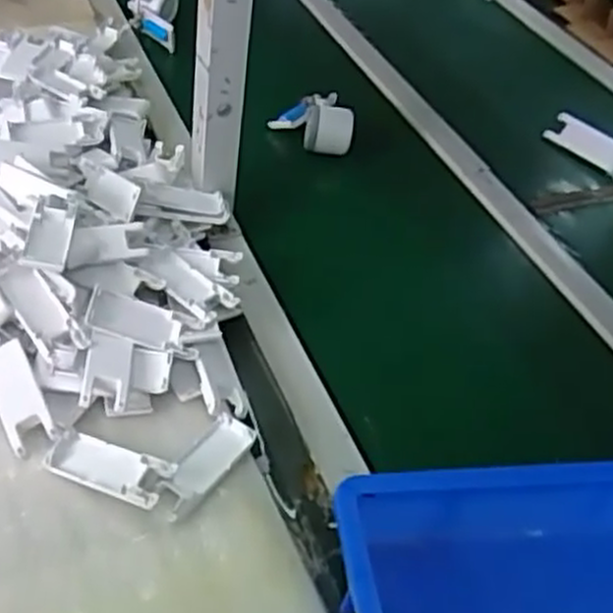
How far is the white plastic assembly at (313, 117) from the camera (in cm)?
100.0
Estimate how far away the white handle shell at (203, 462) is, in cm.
62.6
